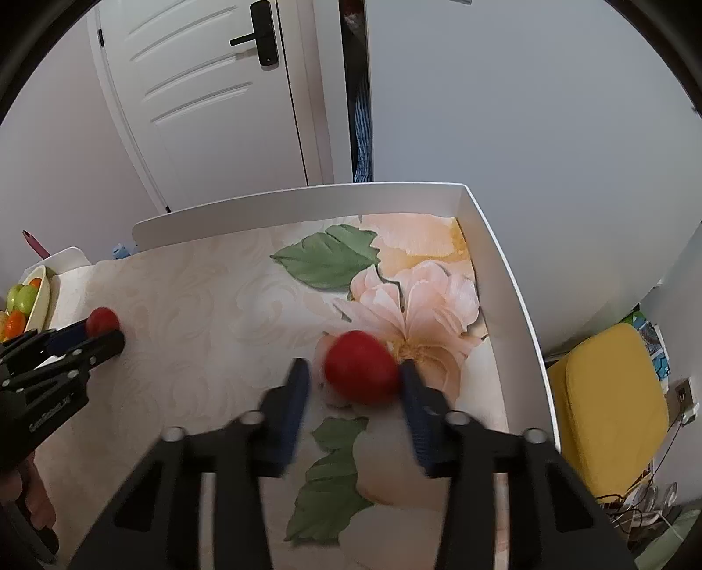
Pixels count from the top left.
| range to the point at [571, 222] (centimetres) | 25.9 |
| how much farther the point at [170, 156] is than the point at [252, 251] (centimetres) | 67.2 |
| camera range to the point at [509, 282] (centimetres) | 10.7 |
